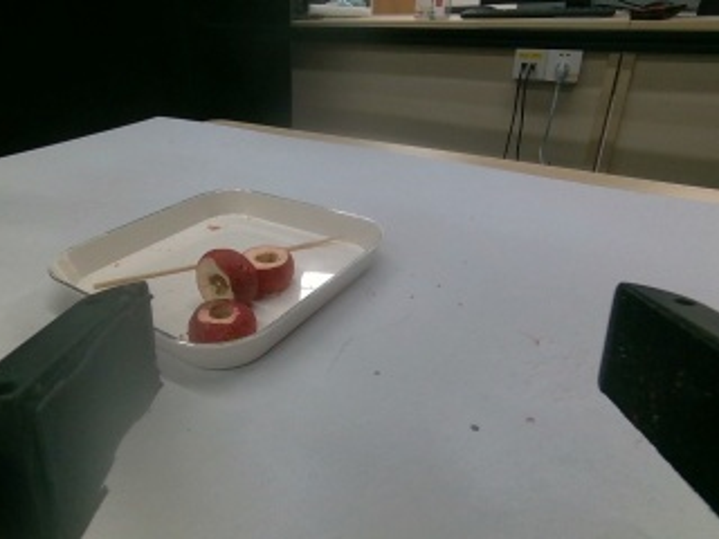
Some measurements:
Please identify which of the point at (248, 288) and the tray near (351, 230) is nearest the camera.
The point at (248, 288)
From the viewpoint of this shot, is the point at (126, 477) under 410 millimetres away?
Yes
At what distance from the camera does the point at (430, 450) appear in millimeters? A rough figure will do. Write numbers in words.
One hundred seventy-five millimetres
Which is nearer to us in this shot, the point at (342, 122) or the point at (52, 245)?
The point at (52, 245)
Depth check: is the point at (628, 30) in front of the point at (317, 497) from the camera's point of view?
No
